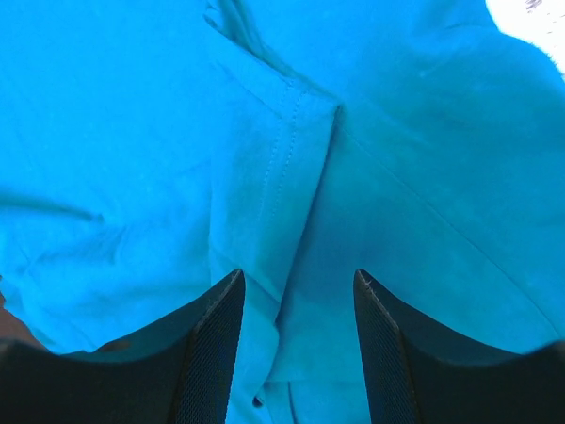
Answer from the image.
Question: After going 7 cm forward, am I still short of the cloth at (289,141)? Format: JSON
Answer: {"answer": false}

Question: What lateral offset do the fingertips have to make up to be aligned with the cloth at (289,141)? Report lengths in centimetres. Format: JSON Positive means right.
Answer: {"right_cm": -0.4}

